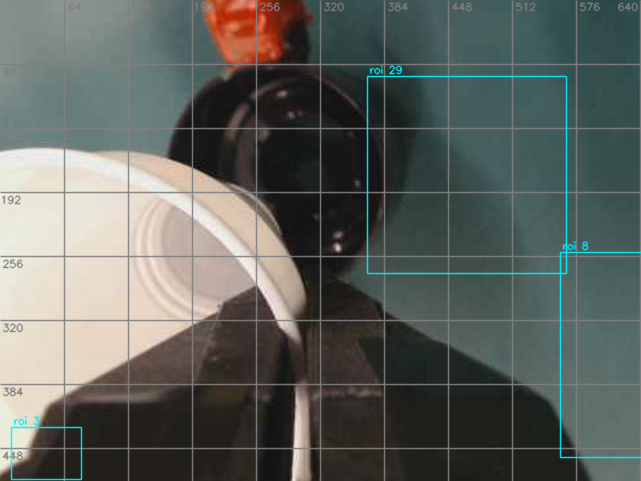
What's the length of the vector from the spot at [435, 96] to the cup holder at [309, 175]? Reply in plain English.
The actual distance between the spot at [435, 96] and the cup holder at [309, 175] is close to 55 millimeters.
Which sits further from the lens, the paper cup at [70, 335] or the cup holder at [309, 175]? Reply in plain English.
Between the cup holder at [309, 175] and the paper cup at [70, 335], the more distant from the lens is the cup holder.
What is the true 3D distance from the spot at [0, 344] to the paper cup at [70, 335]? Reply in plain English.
The actual distance between the spot at [0, 344] and the paper cup at [70, 335] is close to 13 millimeters.
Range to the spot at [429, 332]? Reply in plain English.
The spot at [429, 332] has a depth from the camera of 324 millimeters.
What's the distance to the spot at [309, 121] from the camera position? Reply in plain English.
The spot at [309, 121] has a depth from the camera of 310 millimeters.
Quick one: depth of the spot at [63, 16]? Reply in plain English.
The distance between the lens and the spot at [63, 16] is 339 millimeters.
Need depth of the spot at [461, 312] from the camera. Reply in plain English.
Measured from the camera, the spot at [461, 312] is 320 millimeters away.
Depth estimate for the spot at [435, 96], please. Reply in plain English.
The distance from the camera to the spot at [435, 96] is 311 millimeters.
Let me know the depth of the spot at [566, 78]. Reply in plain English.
In this image, the depth of the spot at [566, 78] is roughly 299 millimeters.
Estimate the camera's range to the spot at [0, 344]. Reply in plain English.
The spot at [0, 344] sits 147 millimeters from the camera.
